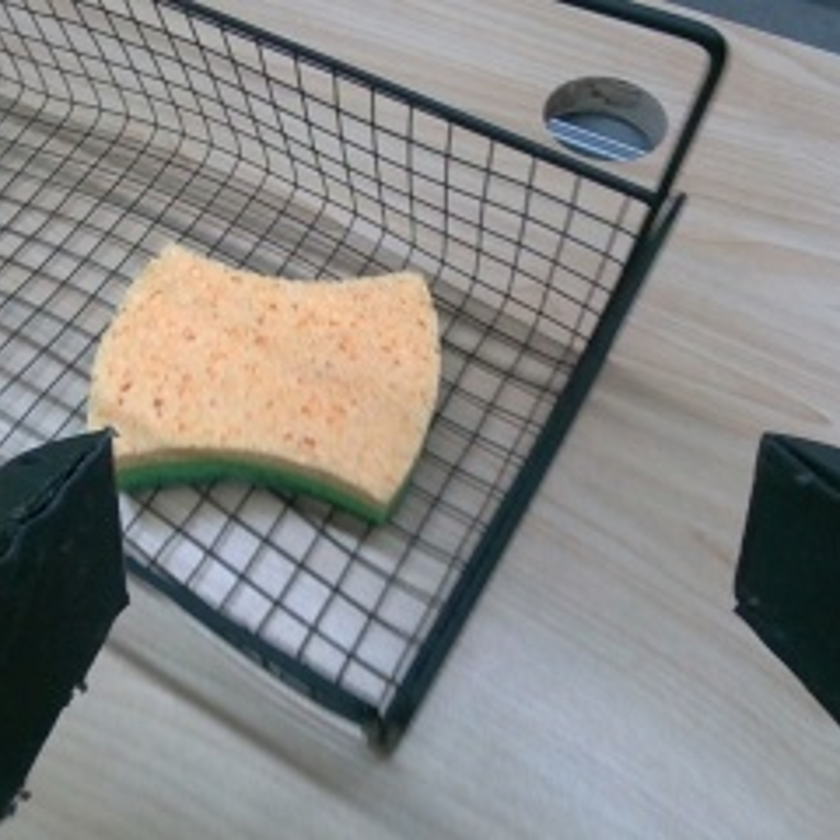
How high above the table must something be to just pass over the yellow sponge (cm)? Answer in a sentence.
Measured up from the table, the highest point of the yellow sponge is at 3.1 cm.
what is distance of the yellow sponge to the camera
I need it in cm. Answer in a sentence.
Measured from the camera, the yellow sponge is 22.0 cm away.
